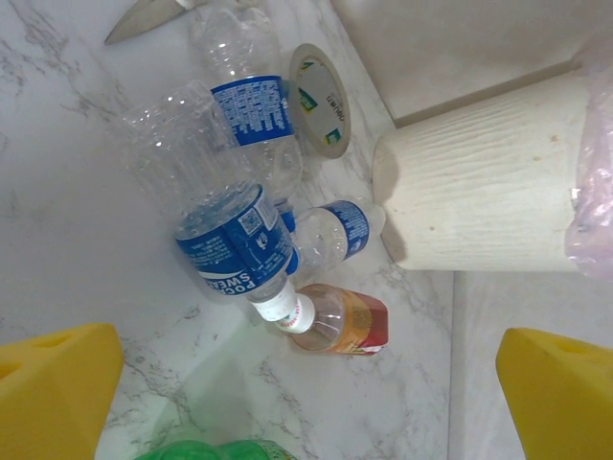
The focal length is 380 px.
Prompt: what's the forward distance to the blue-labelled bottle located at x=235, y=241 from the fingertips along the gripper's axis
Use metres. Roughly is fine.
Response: 0.11 metres along the approach axis.

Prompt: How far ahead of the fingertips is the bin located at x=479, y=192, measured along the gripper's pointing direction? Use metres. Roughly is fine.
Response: 0.33 metres or so.

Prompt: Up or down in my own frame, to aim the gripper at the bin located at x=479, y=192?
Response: For pointing at the bin located at x=479, y=192, the required vertical shift in the gripper's frame is down.

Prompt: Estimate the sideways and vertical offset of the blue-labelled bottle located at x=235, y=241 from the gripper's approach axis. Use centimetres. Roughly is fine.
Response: Aligning the claw with the blue-labelled bottle located at x=235, y=241 in the gripper frame takes 4 centimetres to the left and 4 centimetres down.

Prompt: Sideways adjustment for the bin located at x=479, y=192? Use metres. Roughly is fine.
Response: Best guess: 0.19 metres to the right.

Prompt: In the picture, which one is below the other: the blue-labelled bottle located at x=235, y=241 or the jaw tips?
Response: The jaw tips appear below the blue-labelled bottle located at x=235, y=241 in the picture.

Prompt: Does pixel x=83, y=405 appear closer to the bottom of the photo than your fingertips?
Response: Yes.

